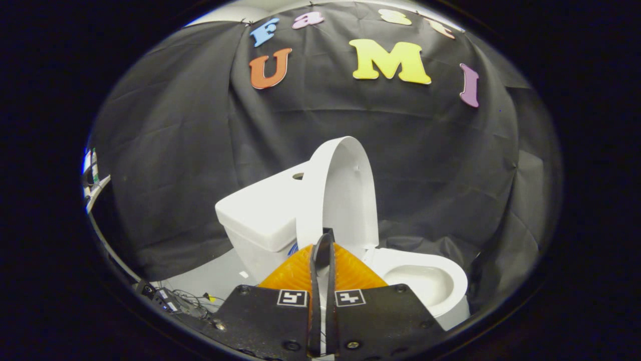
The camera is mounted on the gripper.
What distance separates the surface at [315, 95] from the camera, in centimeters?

77.2 cm

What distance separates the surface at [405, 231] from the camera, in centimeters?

95.4 cm

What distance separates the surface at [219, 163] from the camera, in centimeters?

91.7 cm

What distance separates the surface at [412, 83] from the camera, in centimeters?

54.2 cm

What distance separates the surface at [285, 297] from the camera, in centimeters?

6.1 cm

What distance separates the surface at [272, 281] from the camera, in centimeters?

8.1 cm

